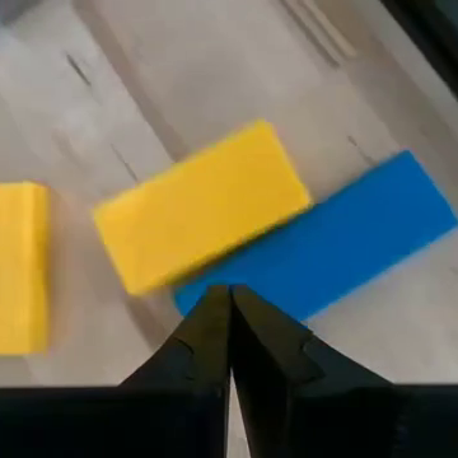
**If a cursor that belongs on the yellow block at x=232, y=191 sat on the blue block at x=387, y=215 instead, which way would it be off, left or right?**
right

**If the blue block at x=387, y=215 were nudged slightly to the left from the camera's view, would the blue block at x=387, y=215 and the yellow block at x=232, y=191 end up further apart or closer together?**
closer together

